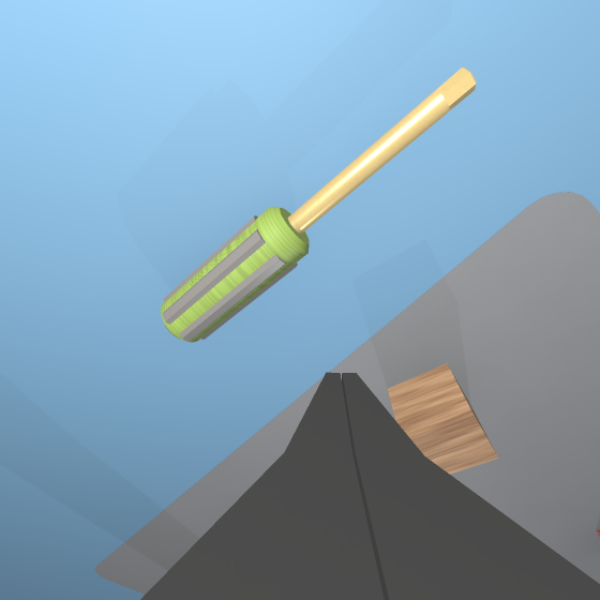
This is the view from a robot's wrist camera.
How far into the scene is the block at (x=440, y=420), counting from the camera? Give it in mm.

159 millimetres.

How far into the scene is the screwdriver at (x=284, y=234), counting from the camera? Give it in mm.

128 millimetres.

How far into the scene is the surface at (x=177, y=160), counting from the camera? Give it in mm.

140 millimetres.

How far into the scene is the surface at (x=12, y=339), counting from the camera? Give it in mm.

187 millimetres.

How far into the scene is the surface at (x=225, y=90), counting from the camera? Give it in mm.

127 millimetres.

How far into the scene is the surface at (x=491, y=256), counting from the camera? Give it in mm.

153 millimetres.

